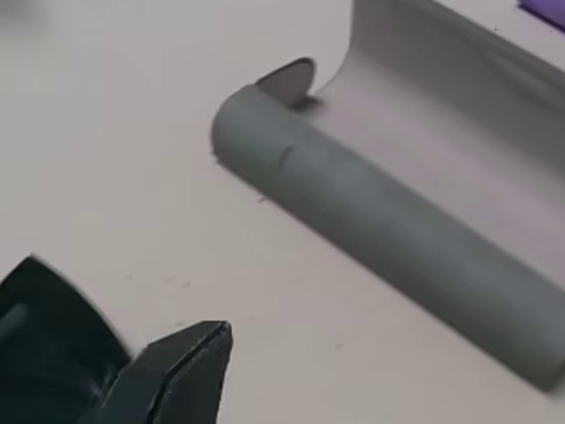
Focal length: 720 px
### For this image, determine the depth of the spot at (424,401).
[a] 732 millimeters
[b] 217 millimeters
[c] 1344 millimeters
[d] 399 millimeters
b

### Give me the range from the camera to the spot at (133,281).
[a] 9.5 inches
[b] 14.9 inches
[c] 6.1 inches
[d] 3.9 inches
a

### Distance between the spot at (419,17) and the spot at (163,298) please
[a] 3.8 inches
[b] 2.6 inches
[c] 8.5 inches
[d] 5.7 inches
d

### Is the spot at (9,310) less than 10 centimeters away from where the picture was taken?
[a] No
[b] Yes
a

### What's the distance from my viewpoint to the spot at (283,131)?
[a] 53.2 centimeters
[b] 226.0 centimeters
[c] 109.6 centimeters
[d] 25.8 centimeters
d

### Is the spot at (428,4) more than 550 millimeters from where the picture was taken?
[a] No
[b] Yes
a

